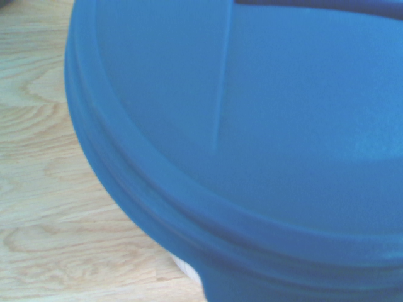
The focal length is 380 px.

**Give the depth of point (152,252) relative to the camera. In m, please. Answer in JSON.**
{"result_m": 0.26}

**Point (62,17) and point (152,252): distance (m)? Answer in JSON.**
{"result_m": 0.23}

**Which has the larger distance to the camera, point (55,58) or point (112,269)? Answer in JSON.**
{"result": "point (55,58)"}

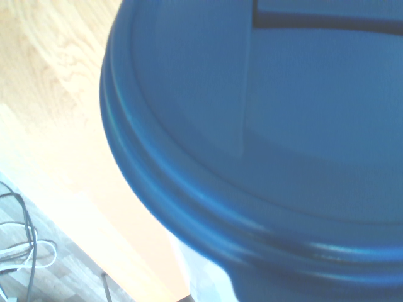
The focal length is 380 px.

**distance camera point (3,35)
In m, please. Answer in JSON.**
{"result_m": 0.28}

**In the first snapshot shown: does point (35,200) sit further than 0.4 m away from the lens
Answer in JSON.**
{"result": false}

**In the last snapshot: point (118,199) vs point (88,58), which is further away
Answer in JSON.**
{"result": "point (118,199)"}

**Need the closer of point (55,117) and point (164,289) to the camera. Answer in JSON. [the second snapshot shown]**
{"result": "point (55,117)"}

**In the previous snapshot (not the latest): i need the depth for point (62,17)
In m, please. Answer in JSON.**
{"result_m": 0.35}

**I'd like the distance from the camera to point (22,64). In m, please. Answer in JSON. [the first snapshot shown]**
{"result_m": 0.32}

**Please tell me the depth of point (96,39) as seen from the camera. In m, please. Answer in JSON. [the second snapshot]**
{"result_m": 0.30}

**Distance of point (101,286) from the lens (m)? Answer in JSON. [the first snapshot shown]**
{"result_m": 0.25}

